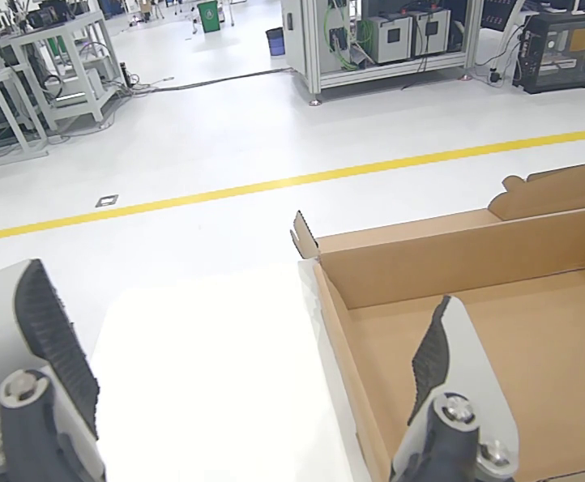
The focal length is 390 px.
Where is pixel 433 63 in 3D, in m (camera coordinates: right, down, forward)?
(1.004, -1.271, 3.023)

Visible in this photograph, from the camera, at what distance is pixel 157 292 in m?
0.464

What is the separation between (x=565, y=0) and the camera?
3.052 meters

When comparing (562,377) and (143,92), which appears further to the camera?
(143,92)

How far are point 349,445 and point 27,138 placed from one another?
3.943 metres

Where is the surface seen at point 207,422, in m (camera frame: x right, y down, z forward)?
(-0.073, 0.160, 0.322)

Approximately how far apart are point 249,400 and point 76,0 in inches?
167.54

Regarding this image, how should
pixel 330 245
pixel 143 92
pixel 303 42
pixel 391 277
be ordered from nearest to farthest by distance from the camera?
pixel 391 277, pixel 330 245, pixel 303 42, pixel 143 92

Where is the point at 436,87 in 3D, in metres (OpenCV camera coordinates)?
(1.007, -1.075, 2.959)

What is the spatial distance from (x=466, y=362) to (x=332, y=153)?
7.552 ft

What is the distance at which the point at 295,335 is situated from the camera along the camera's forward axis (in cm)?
39.6

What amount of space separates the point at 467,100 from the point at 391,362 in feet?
9.162

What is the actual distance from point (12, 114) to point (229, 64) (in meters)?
2.198

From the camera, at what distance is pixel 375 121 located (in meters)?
2.606

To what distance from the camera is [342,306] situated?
1.246 ft

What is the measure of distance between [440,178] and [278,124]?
1241mm

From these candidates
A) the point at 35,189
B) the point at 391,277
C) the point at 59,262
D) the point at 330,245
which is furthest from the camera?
the point at 35,189

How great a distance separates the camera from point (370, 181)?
6.664 ft

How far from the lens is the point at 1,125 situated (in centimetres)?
326.6

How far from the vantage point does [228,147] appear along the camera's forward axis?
2.584 metres

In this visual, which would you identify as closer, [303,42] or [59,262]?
[59,262]

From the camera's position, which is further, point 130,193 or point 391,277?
point 130,193

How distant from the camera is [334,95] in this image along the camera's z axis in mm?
3075
